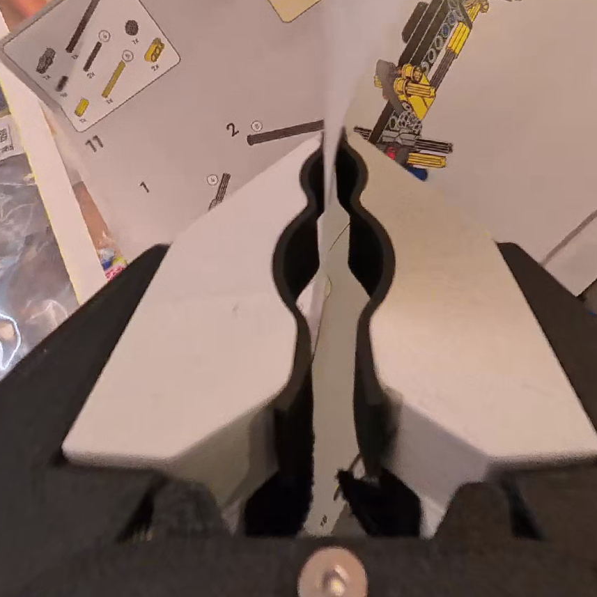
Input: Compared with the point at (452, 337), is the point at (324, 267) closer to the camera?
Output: No
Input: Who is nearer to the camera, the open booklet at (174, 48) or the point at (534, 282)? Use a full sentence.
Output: In the comparison between the open booklet at (174, 48) and the point at (534, 282), the closer to the camera is the point at (534, 282).
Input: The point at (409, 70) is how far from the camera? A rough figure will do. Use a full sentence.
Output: The depth of the point at (409, 70) is 7 inches.
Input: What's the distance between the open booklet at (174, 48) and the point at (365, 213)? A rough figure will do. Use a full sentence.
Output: distance from the open booklet at (174, 48) to the point at (365, 213) is roughly 5 inches
